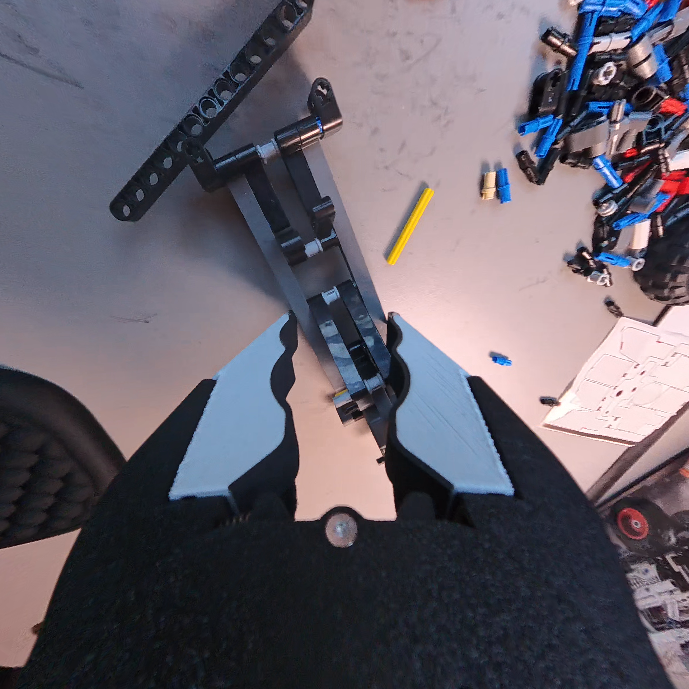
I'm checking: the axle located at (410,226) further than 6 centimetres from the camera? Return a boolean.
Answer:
true
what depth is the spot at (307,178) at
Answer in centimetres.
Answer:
roughly 11.8 centimetres
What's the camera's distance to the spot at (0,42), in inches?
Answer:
roughly 3.9 inches
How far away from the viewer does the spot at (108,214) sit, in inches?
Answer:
roughly 5.0 inches
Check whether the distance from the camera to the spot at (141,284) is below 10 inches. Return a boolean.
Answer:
true
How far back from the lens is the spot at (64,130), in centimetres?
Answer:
roughly 11.2 centimetres
